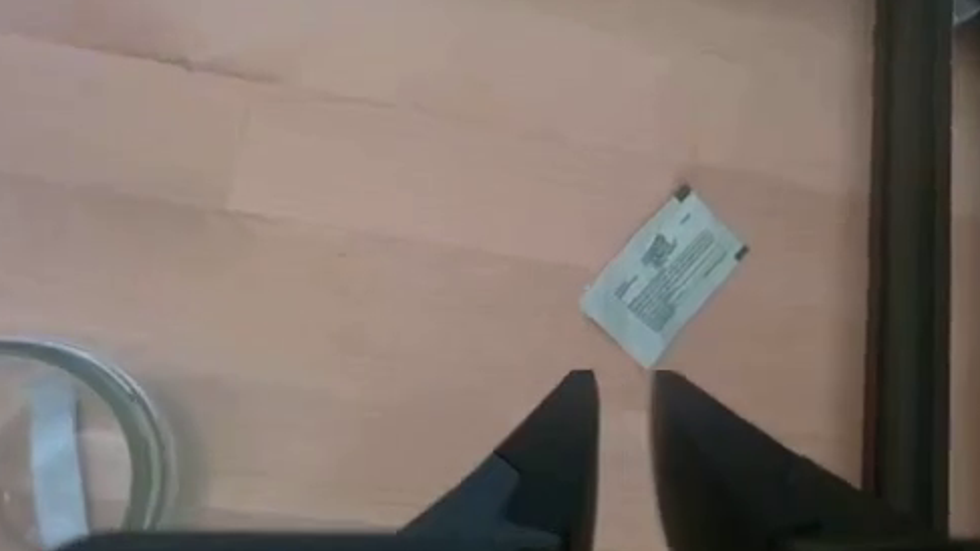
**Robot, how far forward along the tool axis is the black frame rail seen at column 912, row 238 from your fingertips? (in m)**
0.144 m.

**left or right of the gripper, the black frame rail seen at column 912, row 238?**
Right.

